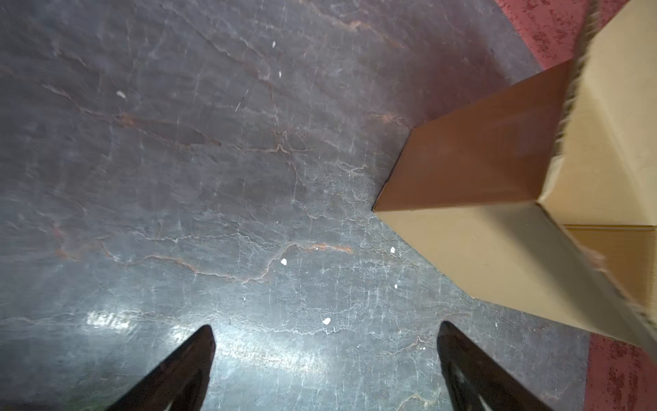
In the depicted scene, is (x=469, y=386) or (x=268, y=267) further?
(x=268, y=267)

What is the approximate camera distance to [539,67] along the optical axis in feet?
1.625

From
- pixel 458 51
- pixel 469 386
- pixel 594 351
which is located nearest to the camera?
pixel 469 386

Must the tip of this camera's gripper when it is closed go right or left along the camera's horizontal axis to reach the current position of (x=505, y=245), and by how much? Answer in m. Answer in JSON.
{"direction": "right", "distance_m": 0.148}

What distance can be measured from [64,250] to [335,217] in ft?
0.731

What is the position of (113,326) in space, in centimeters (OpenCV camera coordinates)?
(-16.3, 8.8, 17.6)

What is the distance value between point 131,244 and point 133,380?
0.323 ft

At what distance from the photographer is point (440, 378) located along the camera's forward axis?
1.065 feet

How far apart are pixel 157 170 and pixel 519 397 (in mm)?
244

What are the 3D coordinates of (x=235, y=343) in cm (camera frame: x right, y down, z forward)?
(-8.3, 12.0, 21.2)

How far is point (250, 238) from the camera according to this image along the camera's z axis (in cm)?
22.3

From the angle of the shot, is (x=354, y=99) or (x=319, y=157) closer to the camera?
(x=319, y=157)

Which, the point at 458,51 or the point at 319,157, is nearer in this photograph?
the point at 319,157

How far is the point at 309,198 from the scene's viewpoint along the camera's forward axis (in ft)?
0.825

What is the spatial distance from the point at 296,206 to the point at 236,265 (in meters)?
0.079

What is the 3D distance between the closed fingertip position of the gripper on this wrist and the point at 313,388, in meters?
0.199

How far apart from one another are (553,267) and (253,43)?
321 millimetres

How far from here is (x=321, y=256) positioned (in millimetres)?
254

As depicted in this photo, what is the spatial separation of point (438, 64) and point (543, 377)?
1.892 ft

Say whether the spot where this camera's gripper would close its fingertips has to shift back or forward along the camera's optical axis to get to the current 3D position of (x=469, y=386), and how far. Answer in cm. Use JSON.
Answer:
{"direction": "back", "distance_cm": 1.8}

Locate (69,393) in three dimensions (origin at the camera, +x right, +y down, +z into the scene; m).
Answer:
(-0.183, 0.126, 0.164)

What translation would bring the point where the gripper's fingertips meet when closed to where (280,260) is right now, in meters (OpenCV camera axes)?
(-0.046, 0.003, 0.140)

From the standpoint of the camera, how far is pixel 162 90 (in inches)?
7.76

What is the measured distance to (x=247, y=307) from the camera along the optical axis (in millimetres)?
219

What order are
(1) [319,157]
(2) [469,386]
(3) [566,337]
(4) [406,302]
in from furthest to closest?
1. (3) [566,337]
2. (4) [406,302]
3. (1) [319,157]
4. (2) [469,386]

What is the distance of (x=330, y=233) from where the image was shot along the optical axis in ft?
0.854

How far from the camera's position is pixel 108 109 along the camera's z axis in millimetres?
181
